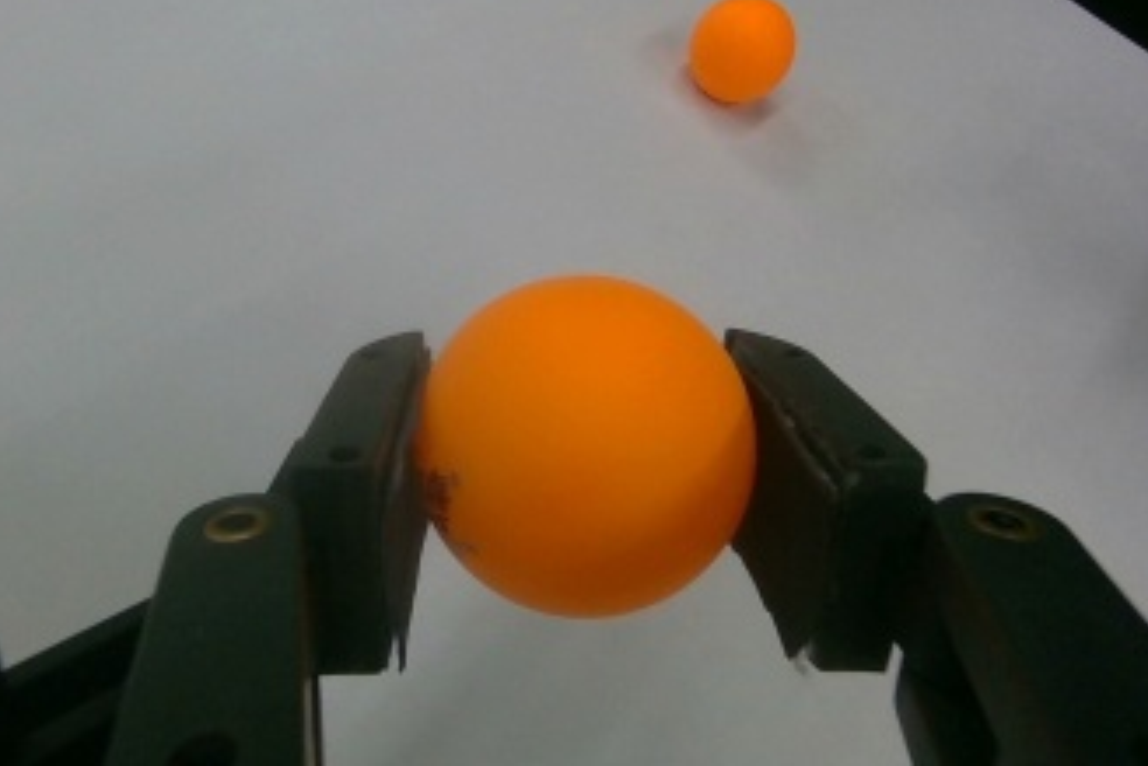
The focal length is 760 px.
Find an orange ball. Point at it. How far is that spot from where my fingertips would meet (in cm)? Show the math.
Where the fingertips would meet: at (565, 397), depth ≈ 11.4 cm
Orange ball: at (743, 26), depth ≈ 28.0 cm
Forward = object depth - fingertip depth = 28.0 - 11.4 = 16.6 cm
Right of the fingertips ≈ 8.0 cm
Down from the fingertips ≈ -12.6 cm
Straight-line distance = √(forward² + right² + down²) = √(16.6² + 8.0² + (-12.6)²) = 22.3 cm
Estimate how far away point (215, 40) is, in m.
0.257
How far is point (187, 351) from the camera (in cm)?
19.9
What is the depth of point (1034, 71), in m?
0.383
